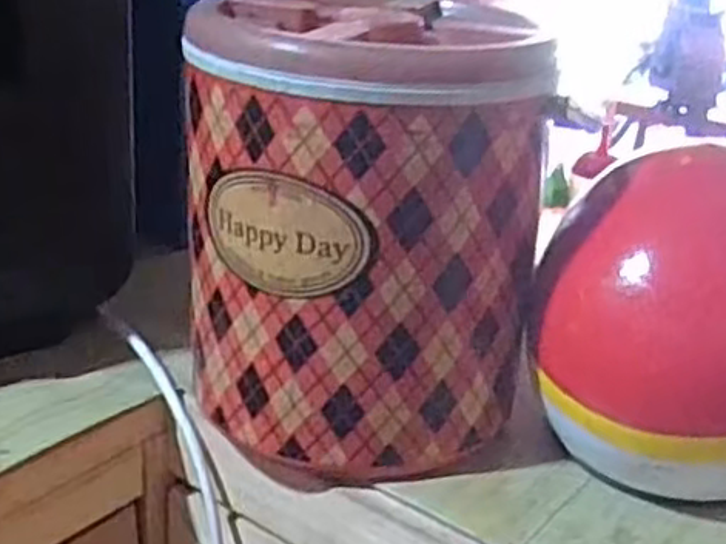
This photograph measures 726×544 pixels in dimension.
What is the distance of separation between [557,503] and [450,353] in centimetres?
13.6

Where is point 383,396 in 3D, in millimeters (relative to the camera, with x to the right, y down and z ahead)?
(14, 89, 695)

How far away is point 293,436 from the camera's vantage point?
0.713m

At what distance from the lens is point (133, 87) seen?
0.841 metres

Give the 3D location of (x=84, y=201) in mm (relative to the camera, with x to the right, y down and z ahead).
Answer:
(-237, -60, 835)

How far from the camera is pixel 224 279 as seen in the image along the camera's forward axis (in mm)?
704

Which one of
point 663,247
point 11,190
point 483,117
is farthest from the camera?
point 11,190

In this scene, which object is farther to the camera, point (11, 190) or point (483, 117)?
point (11, 190)

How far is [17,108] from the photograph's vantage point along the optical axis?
0.772m

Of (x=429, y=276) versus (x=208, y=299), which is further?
(x=208, y=299)

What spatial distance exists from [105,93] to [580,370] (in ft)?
1.471

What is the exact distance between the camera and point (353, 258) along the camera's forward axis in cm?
64.6

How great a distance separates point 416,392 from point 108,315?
1.136 ft

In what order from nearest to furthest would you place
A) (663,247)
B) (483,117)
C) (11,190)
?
1. (483,117)
2. (663,247)
3. (11,190)

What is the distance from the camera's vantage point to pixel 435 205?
64.1 centimetres

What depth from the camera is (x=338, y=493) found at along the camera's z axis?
72.9cm

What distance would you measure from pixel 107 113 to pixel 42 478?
0.302 meters

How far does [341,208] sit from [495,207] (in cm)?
10.9

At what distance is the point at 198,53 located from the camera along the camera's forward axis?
2.190 feet

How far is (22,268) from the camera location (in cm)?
80.9

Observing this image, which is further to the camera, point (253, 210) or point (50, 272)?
point (50, 272)

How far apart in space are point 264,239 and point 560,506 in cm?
28.8

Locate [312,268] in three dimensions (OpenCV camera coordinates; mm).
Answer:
(-34, -2, 659)
